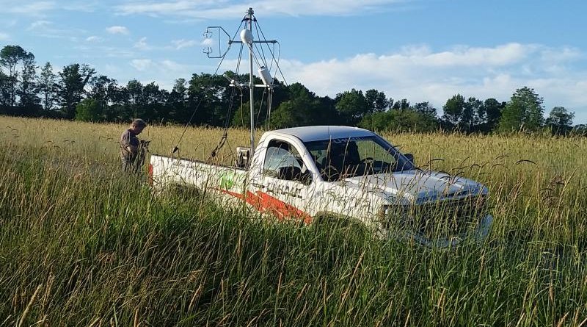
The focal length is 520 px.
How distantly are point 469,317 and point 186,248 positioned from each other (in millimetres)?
2251

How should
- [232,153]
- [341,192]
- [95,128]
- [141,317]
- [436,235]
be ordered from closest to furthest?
[141,317] → [436,235] → [341,192] → [232,153] → [95,128]

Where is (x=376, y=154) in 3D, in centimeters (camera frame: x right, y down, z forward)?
(111, -12, 691)

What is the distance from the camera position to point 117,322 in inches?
129

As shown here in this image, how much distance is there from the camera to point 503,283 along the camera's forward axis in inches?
147

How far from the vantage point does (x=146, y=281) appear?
366 centimetres

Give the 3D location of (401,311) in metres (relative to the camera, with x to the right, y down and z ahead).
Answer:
(0.76, 1.03, 3.59)

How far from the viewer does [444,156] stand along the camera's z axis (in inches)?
456

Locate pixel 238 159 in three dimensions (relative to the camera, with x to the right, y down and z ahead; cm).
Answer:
(-87, -7, 813)

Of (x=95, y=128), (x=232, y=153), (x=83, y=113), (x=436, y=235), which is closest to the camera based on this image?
(x=436, y=235)

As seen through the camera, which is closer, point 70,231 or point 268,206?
point 70,231

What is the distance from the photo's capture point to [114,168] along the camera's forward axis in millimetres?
6320

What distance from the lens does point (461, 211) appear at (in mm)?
4930

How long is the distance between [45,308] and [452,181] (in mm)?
3482

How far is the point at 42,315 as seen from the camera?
3.21 meters

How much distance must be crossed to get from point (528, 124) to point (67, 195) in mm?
13329

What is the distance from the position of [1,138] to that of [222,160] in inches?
384

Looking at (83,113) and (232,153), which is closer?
(232,153)

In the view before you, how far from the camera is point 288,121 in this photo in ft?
129

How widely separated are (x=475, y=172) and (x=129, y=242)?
234 inches

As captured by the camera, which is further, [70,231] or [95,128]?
[95,128]

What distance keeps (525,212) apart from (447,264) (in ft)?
4.10

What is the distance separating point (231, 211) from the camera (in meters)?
5.08
